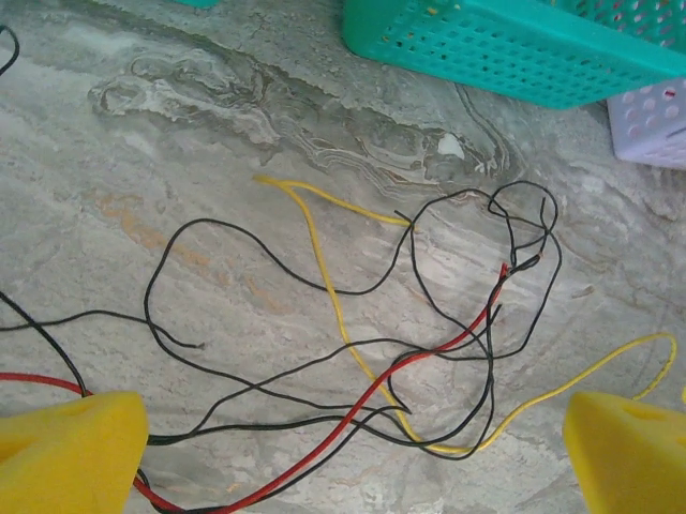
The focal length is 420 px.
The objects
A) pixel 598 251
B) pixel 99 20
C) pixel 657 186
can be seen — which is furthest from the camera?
pixel 657 186

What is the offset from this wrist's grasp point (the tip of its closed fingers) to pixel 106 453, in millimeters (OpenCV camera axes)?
(-48, 3, -12)

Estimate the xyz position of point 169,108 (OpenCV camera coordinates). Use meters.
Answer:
(-0.102, -0.086, 0.240)

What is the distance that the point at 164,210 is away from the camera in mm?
228

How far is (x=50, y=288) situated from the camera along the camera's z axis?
0.671 feet

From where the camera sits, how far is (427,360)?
0.858 feet

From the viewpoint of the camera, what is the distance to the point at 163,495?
0.203 m

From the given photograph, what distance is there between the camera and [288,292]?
9.52 inches

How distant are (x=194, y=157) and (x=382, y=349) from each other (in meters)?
0.156

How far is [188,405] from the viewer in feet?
0.702

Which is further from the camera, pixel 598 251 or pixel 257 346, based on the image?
pixel 598 251

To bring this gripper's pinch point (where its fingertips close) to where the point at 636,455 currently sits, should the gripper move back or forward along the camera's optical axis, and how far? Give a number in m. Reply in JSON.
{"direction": "back", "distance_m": 0.021}

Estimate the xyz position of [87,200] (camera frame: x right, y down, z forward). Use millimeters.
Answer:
(-136, -30, 217)

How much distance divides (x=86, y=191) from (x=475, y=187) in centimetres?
24.2

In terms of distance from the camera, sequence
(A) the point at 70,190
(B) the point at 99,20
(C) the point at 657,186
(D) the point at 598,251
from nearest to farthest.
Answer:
(A) the point at 70,190 → (B) the point at 99,20 → (D) the point at 598,251 → (C) the point at 657,186

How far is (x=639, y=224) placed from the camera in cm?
34.6

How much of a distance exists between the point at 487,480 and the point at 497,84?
0.871 ft

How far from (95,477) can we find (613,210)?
0.380 m

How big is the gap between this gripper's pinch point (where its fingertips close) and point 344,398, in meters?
0.155

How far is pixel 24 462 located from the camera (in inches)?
2.48

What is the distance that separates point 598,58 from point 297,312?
0.227 m

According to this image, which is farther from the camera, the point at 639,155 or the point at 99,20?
the point at 639,155

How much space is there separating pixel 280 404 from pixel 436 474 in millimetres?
105

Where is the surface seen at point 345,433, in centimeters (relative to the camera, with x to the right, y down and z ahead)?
(-0.1, 9.9, 23.7)

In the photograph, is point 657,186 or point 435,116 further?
point 657,186

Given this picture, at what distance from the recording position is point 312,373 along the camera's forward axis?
9.35 inches

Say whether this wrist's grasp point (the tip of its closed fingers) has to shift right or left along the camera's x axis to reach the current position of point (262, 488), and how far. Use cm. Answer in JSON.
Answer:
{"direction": "left", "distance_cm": 4.3}
